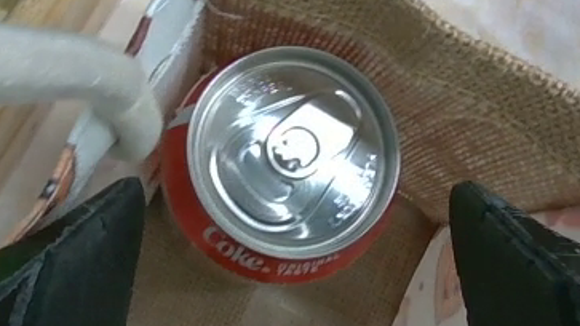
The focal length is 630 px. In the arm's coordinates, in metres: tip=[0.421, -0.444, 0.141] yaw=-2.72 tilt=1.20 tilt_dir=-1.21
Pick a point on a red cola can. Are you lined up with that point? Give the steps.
Red cola can: pixel (280, 147)
Going straight down, the gripper lands at: (297, 198)
Error right in the image: about -0.004 m
Error up in the image: about 0.013 m
Image right, in the arm's axes = (cos(yaw), sin(yaw)) = (cos(-2.72), sin(-2.72)) = (-0.912, -0.409)
Image up, in the arm's axes = (-sin(yaw), cos(yaw)) = (0.409, -0.912)
Move = error right * image right + error up * image up = -0.004 * (-0.912, -0.409) + 0.013 * (0.409, -0.912) = (0.009, -0.010) m
Target = tip + move = (0.421, -0.444) + (0.009, -0.010) = (0.430, -0.454) m
Length of the move = sqrt(0.009^2 + (-0.010)^2) = 0.013 m
Lined up (within 0.02 m)? 0.013 < 0.02, so yes
